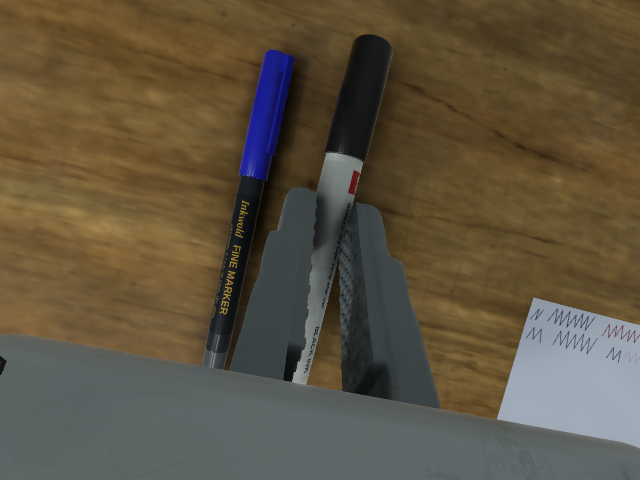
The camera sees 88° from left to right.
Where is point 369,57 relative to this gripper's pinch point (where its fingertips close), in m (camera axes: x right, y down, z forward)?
(0.014, -0.048, -0.026)

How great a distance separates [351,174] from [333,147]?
0.039ft

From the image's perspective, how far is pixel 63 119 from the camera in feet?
0.450

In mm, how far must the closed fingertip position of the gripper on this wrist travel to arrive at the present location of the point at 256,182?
32

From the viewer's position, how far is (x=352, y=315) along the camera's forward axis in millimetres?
93

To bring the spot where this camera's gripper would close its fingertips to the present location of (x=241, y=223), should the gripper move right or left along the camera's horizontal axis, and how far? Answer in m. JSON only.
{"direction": "left", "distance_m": 0.037}

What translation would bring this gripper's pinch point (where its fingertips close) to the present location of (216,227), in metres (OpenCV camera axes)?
(-0.050, 0.012, 0.002)

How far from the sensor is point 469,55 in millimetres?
154

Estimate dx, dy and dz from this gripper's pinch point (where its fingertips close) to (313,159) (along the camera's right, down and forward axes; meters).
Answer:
(-0.007, -0.019, 0.005)

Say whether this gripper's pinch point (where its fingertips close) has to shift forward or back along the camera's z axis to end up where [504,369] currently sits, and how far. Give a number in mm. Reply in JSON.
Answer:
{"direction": "forward", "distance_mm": 24}

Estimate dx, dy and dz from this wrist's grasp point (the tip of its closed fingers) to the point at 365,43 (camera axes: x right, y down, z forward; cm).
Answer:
(1.2, -5.4, -2.5)

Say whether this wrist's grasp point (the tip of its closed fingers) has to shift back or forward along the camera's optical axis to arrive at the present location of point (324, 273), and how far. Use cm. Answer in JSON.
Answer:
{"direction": "back", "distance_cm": 1.9}

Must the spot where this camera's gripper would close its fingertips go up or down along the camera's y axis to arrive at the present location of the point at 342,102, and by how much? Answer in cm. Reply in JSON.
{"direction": "up", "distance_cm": 3.4}

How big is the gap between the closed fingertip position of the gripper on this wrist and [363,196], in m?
0.019

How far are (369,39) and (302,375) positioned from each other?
0.128 m

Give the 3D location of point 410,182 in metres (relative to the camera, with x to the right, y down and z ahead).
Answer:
(0.042, -0.027, 0.156)

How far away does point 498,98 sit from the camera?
0.157 metres

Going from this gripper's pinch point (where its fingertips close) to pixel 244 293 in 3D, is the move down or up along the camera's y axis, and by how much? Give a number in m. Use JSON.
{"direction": "down", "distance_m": 0.042}

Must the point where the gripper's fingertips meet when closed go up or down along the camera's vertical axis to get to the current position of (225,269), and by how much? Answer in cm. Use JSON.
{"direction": "down", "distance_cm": 3.0}
